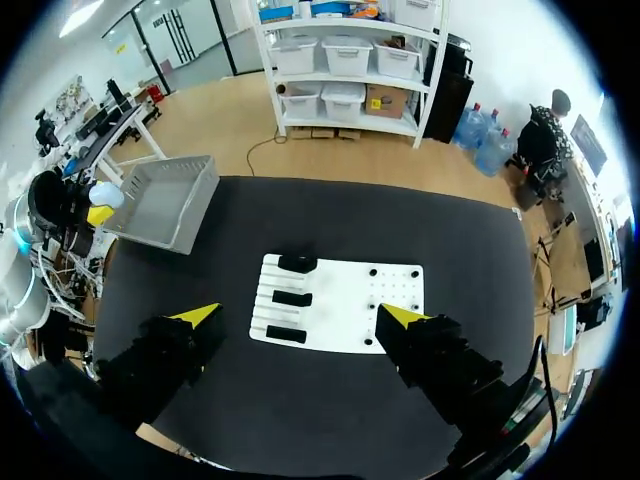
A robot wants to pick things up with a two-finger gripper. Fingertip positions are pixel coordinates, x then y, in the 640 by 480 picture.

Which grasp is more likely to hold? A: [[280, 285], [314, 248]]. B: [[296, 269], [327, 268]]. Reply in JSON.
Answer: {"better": "A", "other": "finger_hits_object"}

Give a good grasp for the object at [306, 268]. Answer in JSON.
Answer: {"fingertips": [[296, 280], [301, 254]]}

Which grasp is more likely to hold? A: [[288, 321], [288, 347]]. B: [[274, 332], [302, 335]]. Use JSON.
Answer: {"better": "A", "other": "too_narrow"}

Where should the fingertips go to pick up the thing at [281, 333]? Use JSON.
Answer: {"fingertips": [[286, 346], [289, 321]]}

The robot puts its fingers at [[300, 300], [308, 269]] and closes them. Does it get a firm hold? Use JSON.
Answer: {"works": false, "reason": "finger_hits_object"}

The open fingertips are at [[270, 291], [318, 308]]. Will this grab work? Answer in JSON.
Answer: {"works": true}

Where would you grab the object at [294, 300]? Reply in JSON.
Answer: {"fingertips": [[291, 312], [295, 288]]}

